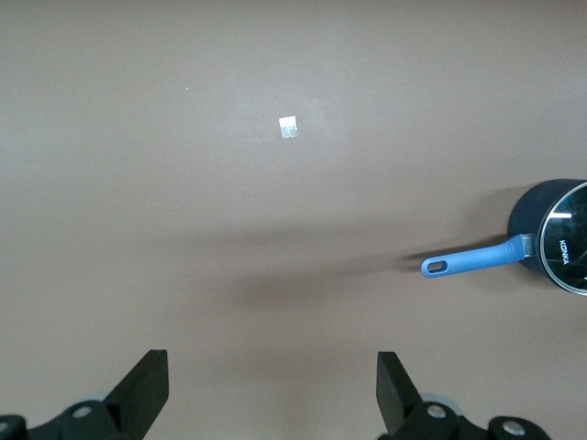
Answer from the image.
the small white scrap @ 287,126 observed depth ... 54 cm
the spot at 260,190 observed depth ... 56 cm
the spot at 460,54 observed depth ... 53 cm
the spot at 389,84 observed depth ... 53 cm
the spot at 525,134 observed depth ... 55 cm
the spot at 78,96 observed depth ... 53 cm
